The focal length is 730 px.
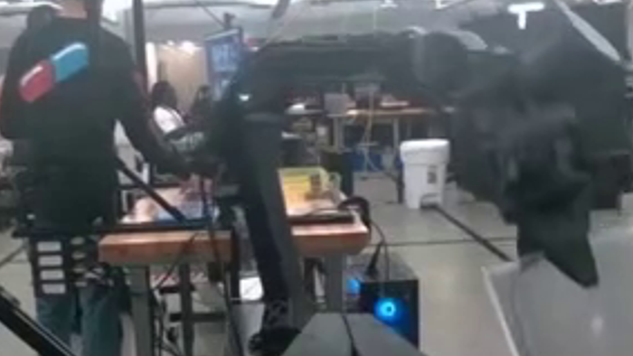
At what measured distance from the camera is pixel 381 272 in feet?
9.910

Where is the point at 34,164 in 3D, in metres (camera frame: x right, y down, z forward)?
(-0.846, -0.040, 2.131)

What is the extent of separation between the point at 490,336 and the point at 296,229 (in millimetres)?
1766

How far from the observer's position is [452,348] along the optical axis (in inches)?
134.91

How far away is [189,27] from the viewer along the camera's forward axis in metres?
5.076

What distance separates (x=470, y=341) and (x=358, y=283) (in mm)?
929

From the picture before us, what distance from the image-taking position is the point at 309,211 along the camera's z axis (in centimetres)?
238.8

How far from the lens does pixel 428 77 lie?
67.6 cm

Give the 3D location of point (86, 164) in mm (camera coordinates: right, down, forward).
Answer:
(-704, -41, 2176)

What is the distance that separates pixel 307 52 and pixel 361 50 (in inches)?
2.37

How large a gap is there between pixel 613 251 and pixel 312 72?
0.344 m

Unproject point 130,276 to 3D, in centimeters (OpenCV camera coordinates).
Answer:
(-54.5, 28.8, 207.7)

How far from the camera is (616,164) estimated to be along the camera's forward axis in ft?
1.993

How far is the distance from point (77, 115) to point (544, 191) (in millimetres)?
1816

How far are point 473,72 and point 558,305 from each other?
0.706 ft

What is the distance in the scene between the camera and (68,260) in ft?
7.154

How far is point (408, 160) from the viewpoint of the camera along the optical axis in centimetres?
603.8

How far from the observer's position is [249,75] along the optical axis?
0.796 metres
